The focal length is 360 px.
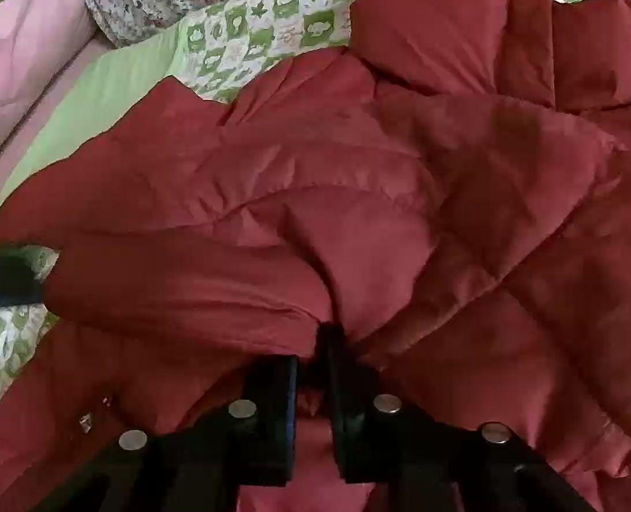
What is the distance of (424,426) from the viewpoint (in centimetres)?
7.3

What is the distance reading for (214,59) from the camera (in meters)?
0.408

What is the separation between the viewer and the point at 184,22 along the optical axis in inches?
16.59

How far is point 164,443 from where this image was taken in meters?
0.069

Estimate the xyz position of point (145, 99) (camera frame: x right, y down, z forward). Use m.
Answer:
(-0.155, -0.143, 0.278)

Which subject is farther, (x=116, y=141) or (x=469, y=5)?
(x=116, y=141)

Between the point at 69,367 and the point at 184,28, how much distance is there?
1.557 feet

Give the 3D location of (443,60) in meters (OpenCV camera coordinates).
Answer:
(0.089, -0.134, 0.208)

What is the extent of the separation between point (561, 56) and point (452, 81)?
0.269ft

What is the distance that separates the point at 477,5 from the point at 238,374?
0.281 m

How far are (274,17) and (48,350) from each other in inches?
15.90

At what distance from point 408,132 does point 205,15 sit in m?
0.399

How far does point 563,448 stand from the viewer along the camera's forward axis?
3.65 inches

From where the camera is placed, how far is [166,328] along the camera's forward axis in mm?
131

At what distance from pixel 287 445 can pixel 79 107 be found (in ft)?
2.313

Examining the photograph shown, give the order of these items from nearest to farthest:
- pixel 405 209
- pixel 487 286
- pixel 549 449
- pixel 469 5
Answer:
pixel 549 449 → pixel 487 286 → pixel 405 209 → pixel 469 5

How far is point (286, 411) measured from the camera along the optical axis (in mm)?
84

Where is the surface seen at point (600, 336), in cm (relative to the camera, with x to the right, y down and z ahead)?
(11.1, 3.2, 10.3)

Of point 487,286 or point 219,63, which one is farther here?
point 219,63

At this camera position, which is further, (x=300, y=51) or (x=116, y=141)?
(x=300, y=51)

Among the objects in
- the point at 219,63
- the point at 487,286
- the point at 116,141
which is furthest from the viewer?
the point at 219,63

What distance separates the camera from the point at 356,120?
20.7 centimetres

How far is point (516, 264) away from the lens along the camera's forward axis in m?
0.138
